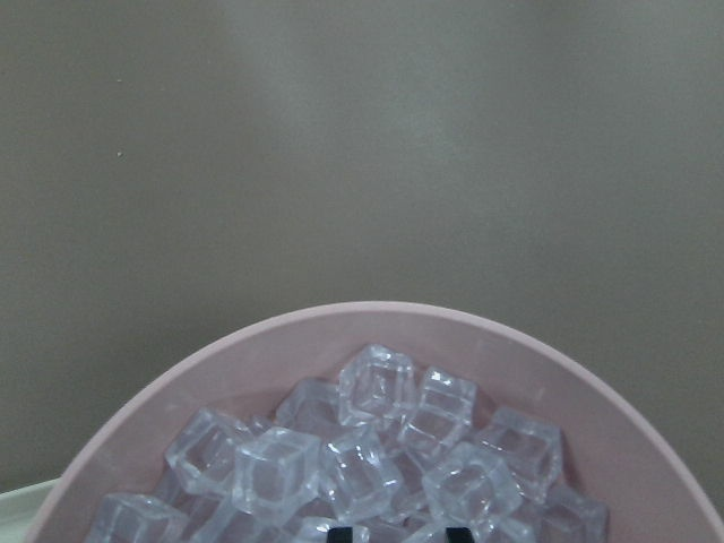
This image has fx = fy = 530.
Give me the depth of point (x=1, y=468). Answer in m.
0.237 m.
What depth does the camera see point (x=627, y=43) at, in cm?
36.6 cm.
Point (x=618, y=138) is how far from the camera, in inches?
13.0 in.
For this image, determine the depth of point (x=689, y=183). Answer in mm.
318 mm.
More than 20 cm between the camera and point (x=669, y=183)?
Yep.
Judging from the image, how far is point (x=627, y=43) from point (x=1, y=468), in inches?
17.6 in.
